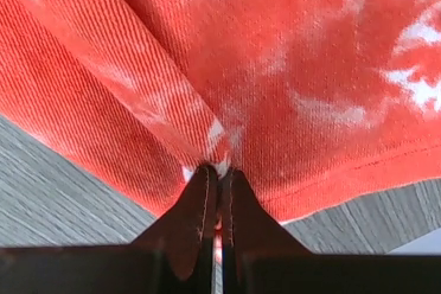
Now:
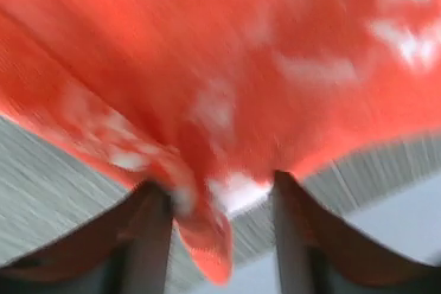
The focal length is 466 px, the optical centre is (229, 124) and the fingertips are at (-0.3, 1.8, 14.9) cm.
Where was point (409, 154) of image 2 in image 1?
[423, 204]
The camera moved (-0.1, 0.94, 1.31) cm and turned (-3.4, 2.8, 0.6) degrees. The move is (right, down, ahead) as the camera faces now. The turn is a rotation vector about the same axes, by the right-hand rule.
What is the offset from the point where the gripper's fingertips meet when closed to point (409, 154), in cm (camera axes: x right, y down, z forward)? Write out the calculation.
In image 1: (423, 204)
Lens distortion: small
Corrected for the turn = (423, 204) rotated by (3.4, -2.8, -0.6) degrees = (396, 173)
Disparity in y = 173 - 154 = 19 px
Pixels from centre = 173 - 124 = 49 px
Depth = (focal length × move down - pixels from centre × move ahead) / disparity = (466 × 0.94 - 49 × 1.31) / 19 = (438.04 - 64.19) / 19 = 373.85 / 19 = 19.7 cm
Right of the camera = (x - centre x) × depth / focal length = (409 - 229) × 19.7 / 466 = 7.6 cm
Down from the camera = (y - centre y) × depth / focal length = (154 - 124) × 19.7 / 466 = 1.3 cm
Offset = (right, down, depth) - fingertips = (7.6, 1.3, 19.7) - (-0.3, 1.8, 14.9) = (7.9, -0.5, 4.8) cm
Would the fingertips close on that exact spot? no
